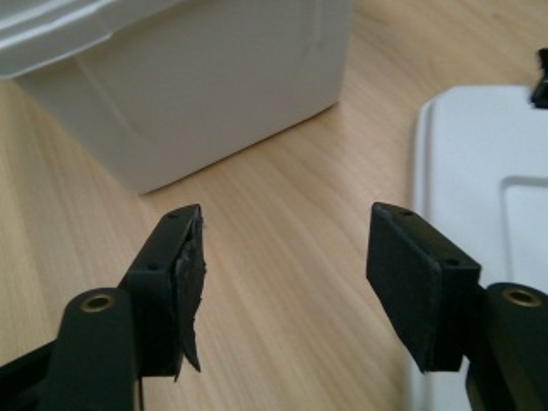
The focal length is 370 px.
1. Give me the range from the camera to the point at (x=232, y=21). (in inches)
Around 6.3 in.
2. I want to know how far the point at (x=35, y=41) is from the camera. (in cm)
It's about 12.2 cm away.
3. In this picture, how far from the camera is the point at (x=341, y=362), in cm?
Roughly 18.4 cm from the viewpoint.
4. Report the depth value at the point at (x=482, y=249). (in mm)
Close to 190 mm.
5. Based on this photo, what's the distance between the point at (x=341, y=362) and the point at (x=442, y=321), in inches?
approx 4.9 in
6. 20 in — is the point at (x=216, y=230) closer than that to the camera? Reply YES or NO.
YES
